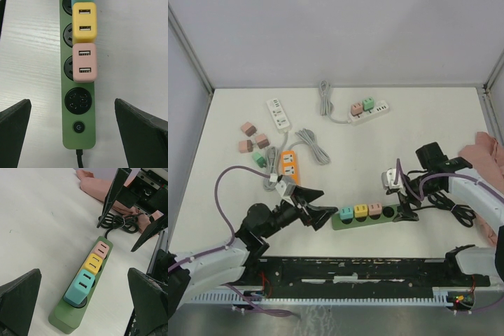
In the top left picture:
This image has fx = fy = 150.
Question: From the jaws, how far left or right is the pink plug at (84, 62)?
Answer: right by 0.013 m

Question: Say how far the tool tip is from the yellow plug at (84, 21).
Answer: 0.085 m

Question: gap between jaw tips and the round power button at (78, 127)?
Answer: 0.067 m

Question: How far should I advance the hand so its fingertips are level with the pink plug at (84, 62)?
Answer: 0.036 m

